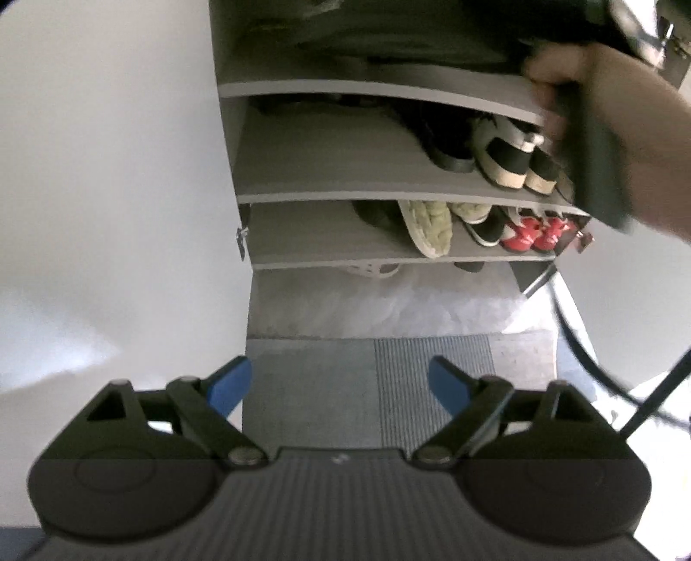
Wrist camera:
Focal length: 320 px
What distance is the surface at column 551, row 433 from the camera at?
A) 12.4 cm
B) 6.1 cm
B
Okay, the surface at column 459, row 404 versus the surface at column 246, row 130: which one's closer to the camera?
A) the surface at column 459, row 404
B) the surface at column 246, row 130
A
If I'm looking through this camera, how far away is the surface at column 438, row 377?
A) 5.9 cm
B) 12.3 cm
B
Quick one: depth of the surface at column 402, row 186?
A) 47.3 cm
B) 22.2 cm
A
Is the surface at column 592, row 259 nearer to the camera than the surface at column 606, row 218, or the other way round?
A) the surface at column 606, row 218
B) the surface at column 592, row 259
A
